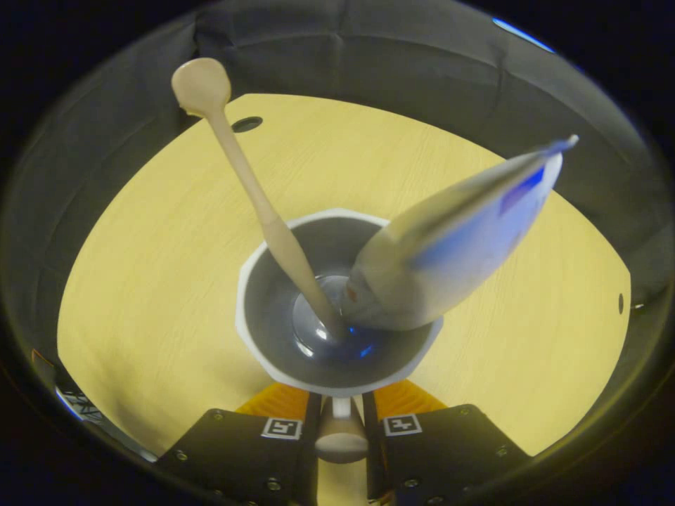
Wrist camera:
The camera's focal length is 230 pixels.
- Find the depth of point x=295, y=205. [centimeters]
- Roughly 21.2 centimeters
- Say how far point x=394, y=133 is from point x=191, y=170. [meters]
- Roughly 0.283 meters
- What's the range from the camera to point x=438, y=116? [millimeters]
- Roughly 314 millimeters
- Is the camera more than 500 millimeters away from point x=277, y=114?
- No
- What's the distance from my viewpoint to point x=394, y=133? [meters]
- Roughly 0.274 meters
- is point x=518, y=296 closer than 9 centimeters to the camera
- No
